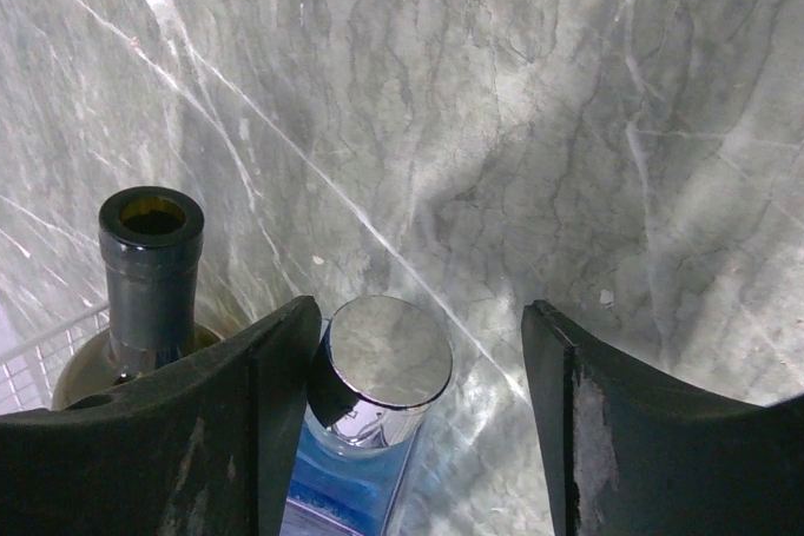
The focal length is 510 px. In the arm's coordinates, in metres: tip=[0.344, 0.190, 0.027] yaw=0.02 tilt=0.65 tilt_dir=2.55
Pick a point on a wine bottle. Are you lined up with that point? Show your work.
Wine bottle: at (151, 220)
Where the gripper would land if lowered straight down: (421, 314)
Gap right in the picture ≈ -0.085 m
Gap up in the picture ≈ 0.020 m
Picture right, in the arm's axes = (cos(yaw), sin(yaw)) = (cos(0.02), sin(0.02)) = (1.000, 0.020)
Picture up, in the arm's axes = (-sin(yaw), cos(yaw)) = (-0.020, 1.000)
Move = gap right * picture right + gap up * picture up = -0.085 * (1.000, 0.020) + 0.020 * (-0.020, 1.000) = (-0.085, 0.018) m
New position = tip + move = (0.344, 0.190) + (-0.085, 0.018) = (0.259, 0.208) m
Distance to move = sqrt((-0.085)^2 + 0.018^2) = 0.087 m
Lined up (within 0.02 m)? 0.087 >= 0.02, so no
